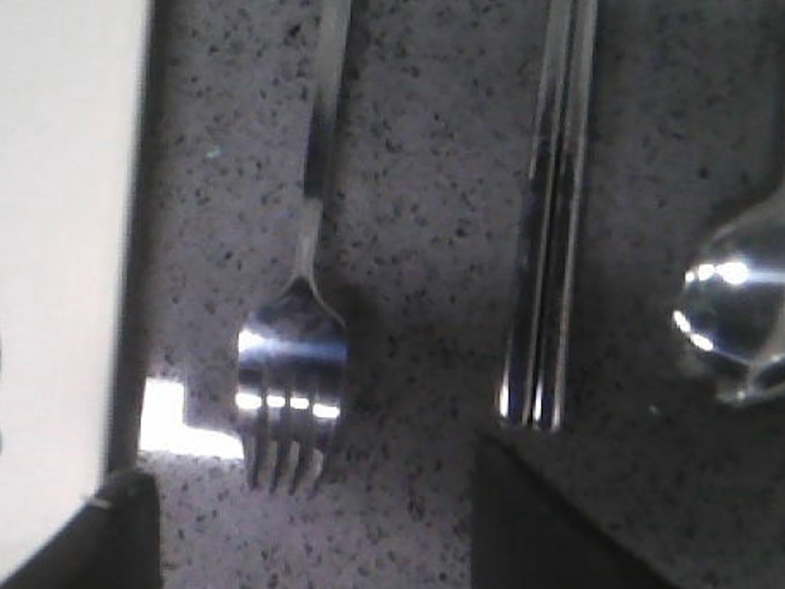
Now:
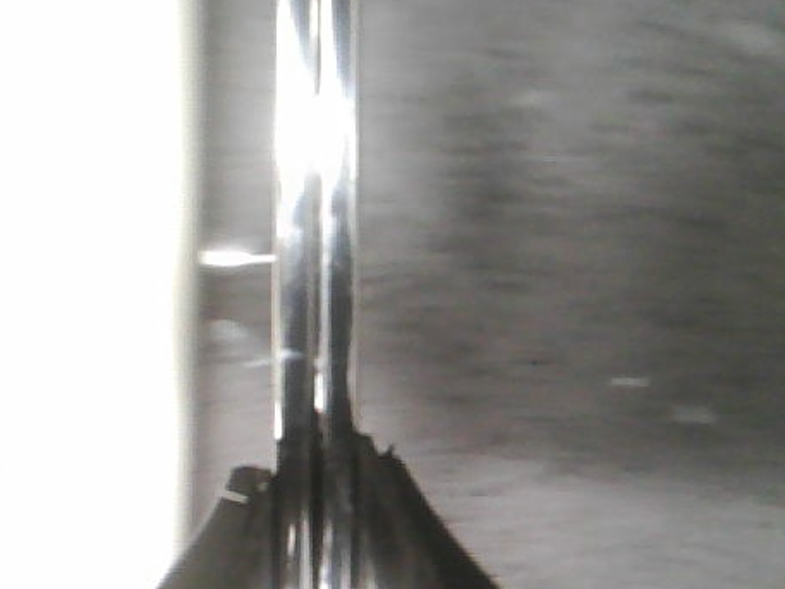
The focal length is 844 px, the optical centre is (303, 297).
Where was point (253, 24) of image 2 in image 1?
out of view
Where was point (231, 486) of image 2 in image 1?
on the gripper
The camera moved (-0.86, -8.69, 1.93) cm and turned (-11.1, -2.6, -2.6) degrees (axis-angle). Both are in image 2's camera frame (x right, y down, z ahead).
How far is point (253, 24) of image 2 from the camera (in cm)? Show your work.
In image 1: out of view, so can't triangulate
Depth ≈ 15.7 cm
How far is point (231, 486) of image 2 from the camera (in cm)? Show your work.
In image 1: it moves with the camera, so can't triangulate
Depth ≈ 10.6 cm
